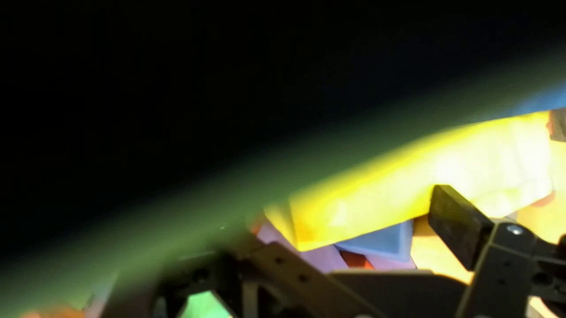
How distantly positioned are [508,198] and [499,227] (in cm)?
9.7

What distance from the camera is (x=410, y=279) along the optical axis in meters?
0.092

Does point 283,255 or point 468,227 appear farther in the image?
point 468,227

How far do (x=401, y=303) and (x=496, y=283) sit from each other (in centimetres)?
2.4

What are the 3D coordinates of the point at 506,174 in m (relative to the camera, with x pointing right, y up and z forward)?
(0.125, -0.008, 0.182)

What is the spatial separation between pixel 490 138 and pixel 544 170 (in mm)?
53

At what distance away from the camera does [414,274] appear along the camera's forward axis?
0.310ft

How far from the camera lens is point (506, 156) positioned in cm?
17.9

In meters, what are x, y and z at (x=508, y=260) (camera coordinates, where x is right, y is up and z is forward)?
(0.062, -0.028, 0.091)

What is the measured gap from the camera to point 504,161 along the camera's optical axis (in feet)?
0.589

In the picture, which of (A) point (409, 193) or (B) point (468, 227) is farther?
(A) point (409, 193)

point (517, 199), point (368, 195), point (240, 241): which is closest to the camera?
point (240, 241)

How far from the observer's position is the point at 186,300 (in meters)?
0.112

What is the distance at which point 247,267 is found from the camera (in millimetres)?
96

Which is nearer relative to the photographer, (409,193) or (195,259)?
(195,259)

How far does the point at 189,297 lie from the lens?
112 mm

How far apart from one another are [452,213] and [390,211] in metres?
0.034

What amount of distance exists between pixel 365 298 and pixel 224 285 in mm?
53

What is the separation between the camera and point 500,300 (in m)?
0.074

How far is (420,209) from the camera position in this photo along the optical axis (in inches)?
6.46

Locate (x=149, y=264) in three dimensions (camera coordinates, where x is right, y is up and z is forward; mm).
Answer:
(-39, -30, 93)

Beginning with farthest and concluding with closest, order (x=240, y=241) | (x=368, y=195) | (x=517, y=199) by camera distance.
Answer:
(x=517, y=199)
(x=368, y=195)
(x=240, y=241)

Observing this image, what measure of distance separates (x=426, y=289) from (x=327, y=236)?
7.6 cm
